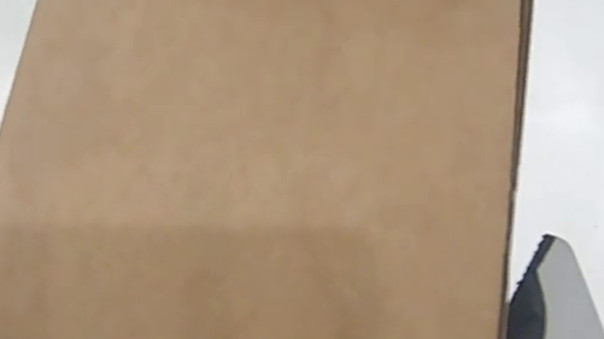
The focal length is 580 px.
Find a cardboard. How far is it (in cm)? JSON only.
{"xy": [251, 176], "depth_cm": 9.2}
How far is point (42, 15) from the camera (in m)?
0.10
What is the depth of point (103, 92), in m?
0.10
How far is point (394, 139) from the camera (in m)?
0.10
